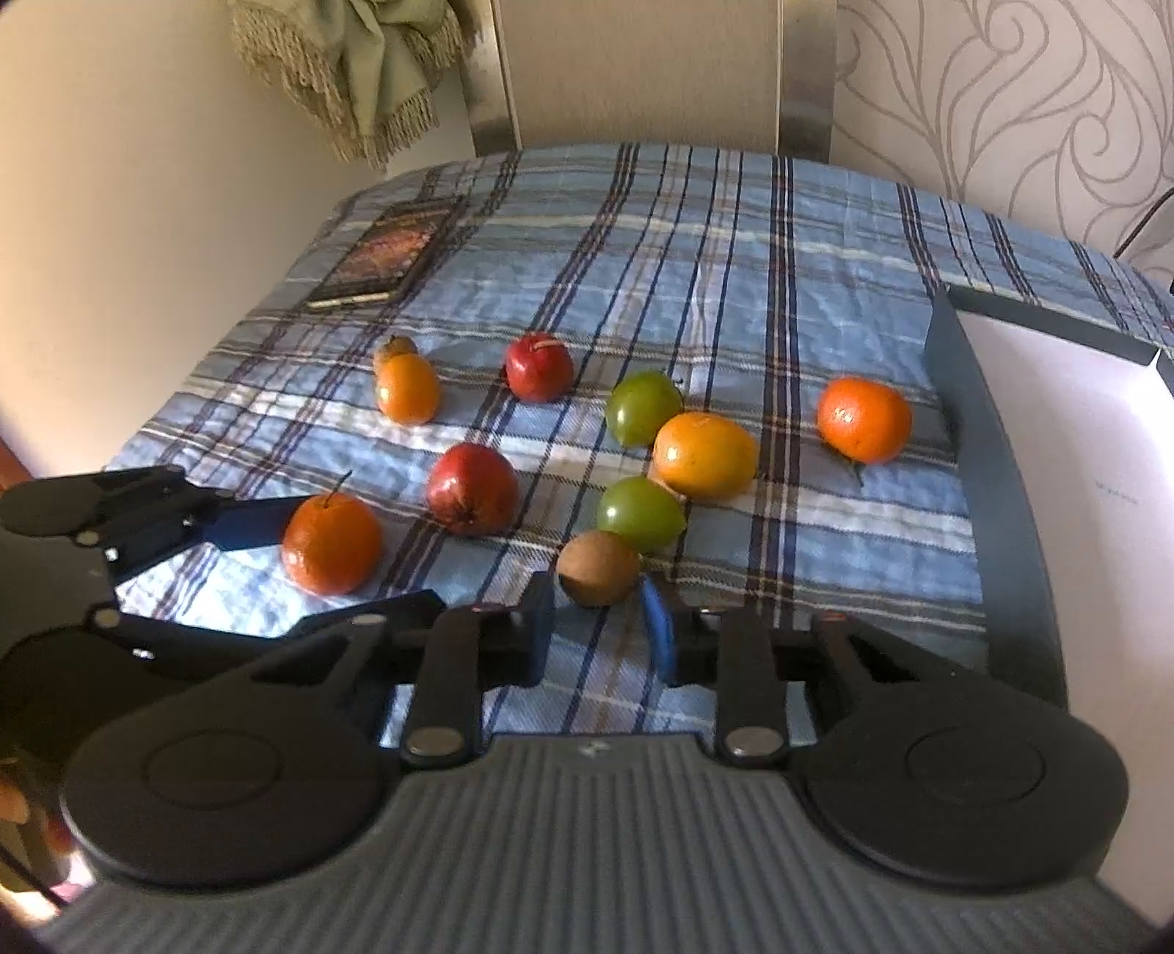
As far as I can tell, the small orange fruit near 866,419 is 187 mm from the camera.
The physical width of the small brown kiwi-like fruit near 596,568 comes out to 24 mm.
In this image, the depth of the small brown kiwi-like fruit near 596,568 is roughly 162 mm.
